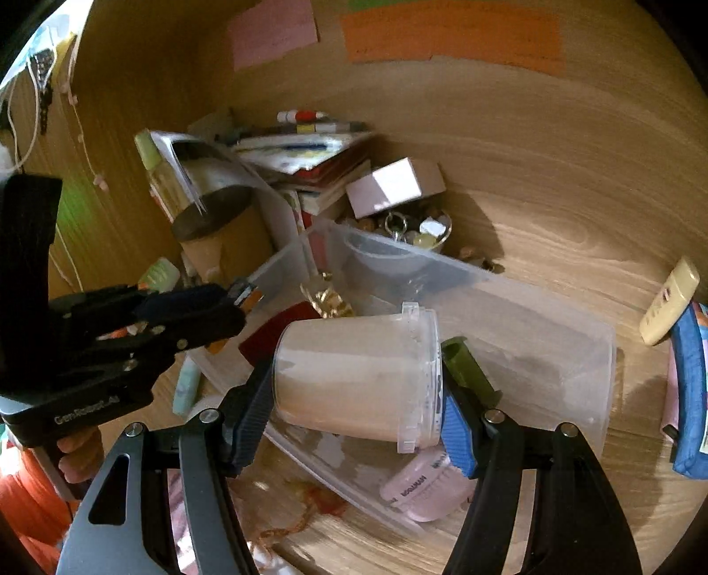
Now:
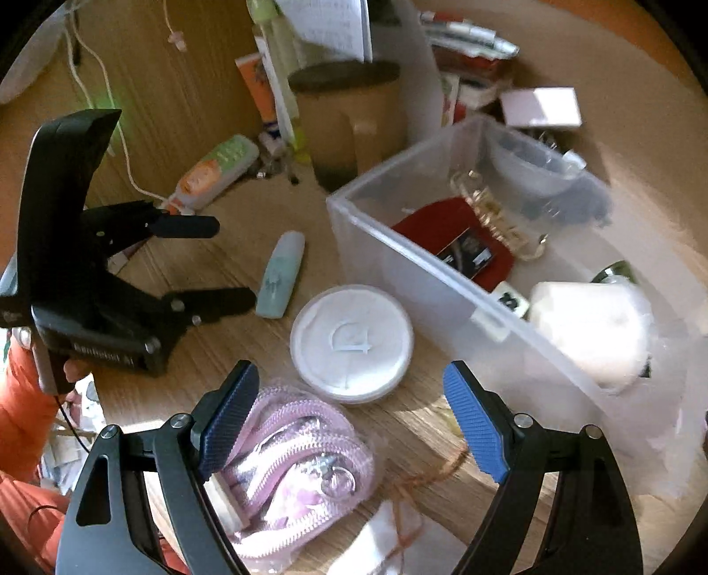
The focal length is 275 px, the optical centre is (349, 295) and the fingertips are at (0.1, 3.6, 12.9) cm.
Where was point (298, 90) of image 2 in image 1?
[174, 239]
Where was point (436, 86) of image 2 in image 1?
[283, 201]
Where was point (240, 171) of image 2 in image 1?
[166, 291]
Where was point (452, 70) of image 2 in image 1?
[287, 186]
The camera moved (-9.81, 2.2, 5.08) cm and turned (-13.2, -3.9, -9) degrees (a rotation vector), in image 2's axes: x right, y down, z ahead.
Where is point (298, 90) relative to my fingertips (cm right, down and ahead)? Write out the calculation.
Match in image 1: (174, 239)
Lens distortion: too large to triangulate
Depth by eye ≈ 15.8 cm
Right of the camera ≈ -3.8 cm
Down from the camera ≈ -15.1 cm
From the fingertips = (right, down, depth) − fingertips = (-3.8, -15.1, 15.8) − (0.1, 3.6, 12.9) = (-3.9, -18.7, 2.9) cm
Between the fingers? no
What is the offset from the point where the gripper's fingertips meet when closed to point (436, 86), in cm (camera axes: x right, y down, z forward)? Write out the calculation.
Match in image 1: (283, 201)
Lens distortion: too large to triangulate
Depth by eye ≈ 16.6 cm
Right of the camera ≈ 7.0 cm
Down from the camera ≈ -16.9 cm
From the fingertips = (right, down, depth) − fingertips = (7.0, -16.9, 16.6) − (0.1, 3.6, 12.9) = (6.9, -20.5, 3.7) cm
Between the fingers? no
